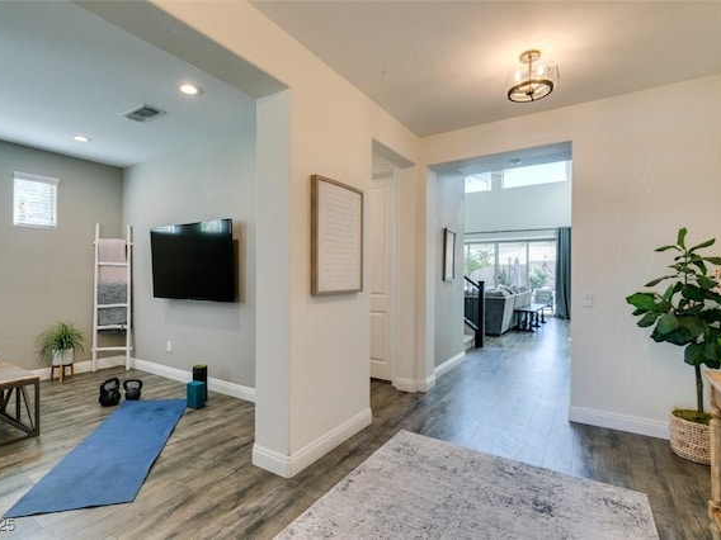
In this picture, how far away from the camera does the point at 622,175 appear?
316 centimetres

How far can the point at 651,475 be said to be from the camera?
242cm

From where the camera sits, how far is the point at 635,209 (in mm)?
3119

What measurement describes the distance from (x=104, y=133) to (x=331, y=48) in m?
2.93

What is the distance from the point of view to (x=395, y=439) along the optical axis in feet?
9.52

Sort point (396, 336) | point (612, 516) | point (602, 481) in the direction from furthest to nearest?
point (396, 336), point (602, 481), point (612, 516)

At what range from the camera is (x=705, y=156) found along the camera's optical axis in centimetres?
290

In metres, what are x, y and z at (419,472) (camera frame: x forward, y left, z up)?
(2.42, -0.39, -1.34)

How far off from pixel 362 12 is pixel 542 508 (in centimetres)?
301

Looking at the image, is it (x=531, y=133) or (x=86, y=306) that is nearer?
(x=531, y=133)

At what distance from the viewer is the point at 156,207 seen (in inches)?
185

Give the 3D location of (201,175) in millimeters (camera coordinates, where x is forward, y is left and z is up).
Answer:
(4270, 1912, 1128)

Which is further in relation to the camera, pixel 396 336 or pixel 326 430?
pixel 396 336

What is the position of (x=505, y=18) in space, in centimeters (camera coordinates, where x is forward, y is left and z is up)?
(218, -85, 149)

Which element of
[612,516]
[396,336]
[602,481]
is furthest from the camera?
[396,336]

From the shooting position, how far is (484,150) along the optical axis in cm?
376

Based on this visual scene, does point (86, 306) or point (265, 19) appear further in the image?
point (86, 306)

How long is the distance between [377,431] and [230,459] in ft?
3.85

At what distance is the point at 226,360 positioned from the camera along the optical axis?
13.1 ft

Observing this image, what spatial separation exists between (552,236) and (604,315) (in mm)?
8439

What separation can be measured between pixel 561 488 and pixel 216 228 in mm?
3702

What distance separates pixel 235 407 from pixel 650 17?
170 inches

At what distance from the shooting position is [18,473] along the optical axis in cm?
232
